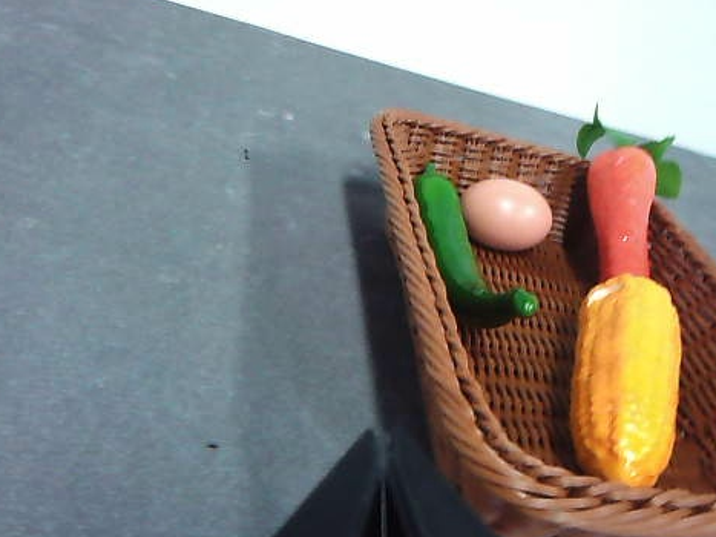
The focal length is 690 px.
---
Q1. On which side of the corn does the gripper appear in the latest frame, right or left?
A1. Left

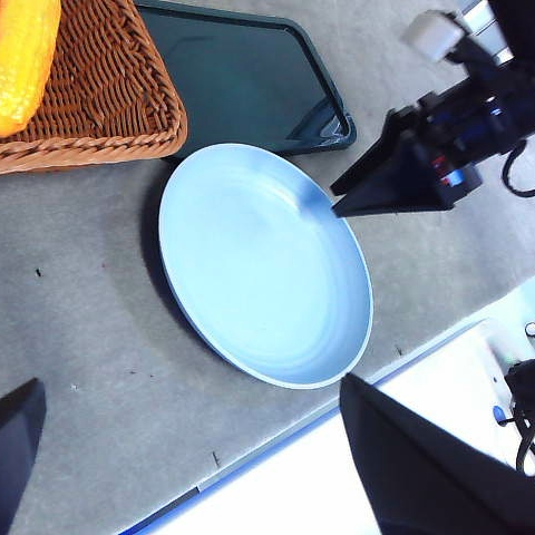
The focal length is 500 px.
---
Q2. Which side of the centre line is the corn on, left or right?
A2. Left

